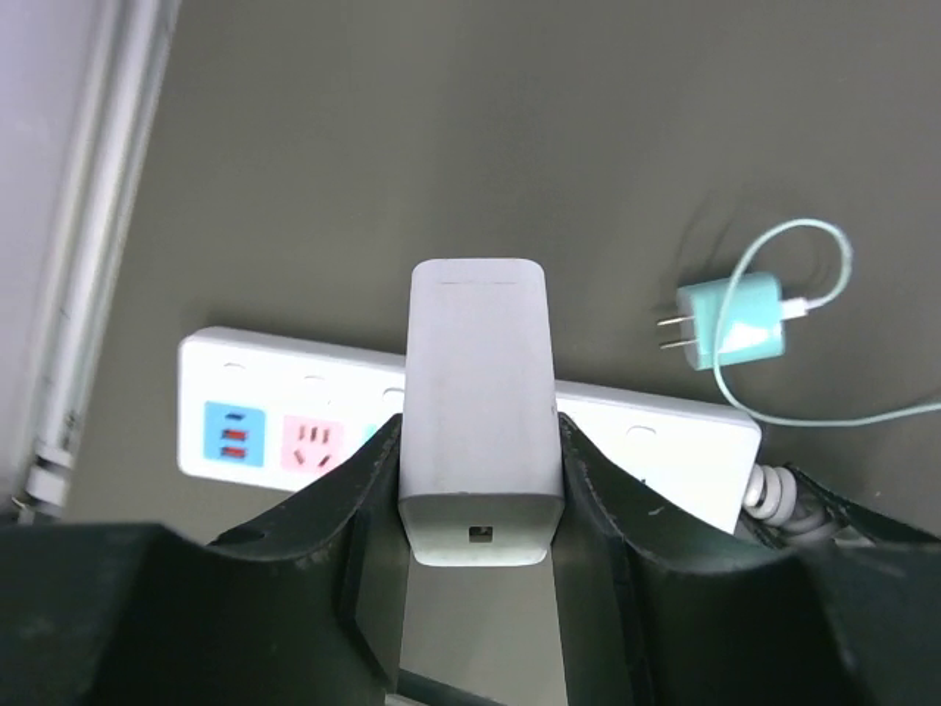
Q1. A rangefinder aimed at the plug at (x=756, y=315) accidentally measured the white adapter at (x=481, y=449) instead. Is the resulting reading for the plug too low or too high? Format: JSON
A1. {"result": "too low"}

Q2. Which way should I push the white power strip to get it farther from the plug: left or right, from the camera's view? Format: JSON
A2. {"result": "left"}

Q3. Rotate this picture by 180°. Which side is the plug on relative to the white adapter, right or left? Format: JSON
A3. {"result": "left"}

Q4. If the photo were rotated 180 degrees, would the white power strip be to the left or right of the white adapter? Format: JSON
A4. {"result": "right"}

Q5. If the two objects were actually the same size, which would look bigger in the image, the plug or the white adapter? Format: JSON
A5. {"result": "the white adapter"}

